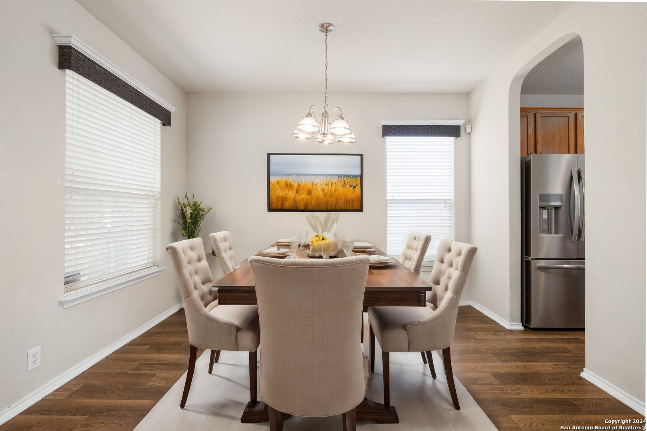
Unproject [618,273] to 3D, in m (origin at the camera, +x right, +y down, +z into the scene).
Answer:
(1.81, 0.36, 2.00)

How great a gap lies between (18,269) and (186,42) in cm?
216

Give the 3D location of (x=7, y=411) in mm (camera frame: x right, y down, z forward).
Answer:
(-1718, 1068, 1770)

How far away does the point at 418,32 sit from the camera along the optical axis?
8.91 ft

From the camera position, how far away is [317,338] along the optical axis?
1.27 metres

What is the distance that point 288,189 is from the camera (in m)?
4.12

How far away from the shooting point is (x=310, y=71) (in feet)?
11.3

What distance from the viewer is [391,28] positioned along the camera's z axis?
264cm

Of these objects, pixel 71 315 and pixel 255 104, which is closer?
pixel 71 315

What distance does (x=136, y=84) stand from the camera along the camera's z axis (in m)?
2.90

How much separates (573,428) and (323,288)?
5.33 feet

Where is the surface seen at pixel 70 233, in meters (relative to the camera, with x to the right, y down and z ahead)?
(-1.77, 0.13, 2.28)

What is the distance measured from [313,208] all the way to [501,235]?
2.13 metres

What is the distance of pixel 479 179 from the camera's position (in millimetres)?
3895

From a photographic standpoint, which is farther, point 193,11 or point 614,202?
point 193,11

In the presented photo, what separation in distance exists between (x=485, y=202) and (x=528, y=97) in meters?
1.66

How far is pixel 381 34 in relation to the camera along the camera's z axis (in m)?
2.73

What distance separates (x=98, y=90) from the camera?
2562 millimetres

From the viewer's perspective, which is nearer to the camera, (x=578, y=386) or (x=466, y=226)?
(x=578, y=386)

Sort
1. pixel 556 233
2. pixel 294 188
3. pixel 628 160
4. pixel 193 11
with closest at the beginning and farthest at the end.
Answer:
pixel 628 160
pixel 193 11
pixel 556 233
pixel 294 188

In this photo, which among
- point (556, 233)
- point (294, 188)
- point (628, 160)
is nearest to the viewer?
point (628, 160)

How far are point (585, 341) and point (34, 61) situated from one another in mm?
4026

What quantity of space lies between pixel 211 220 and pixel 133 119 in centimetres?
149
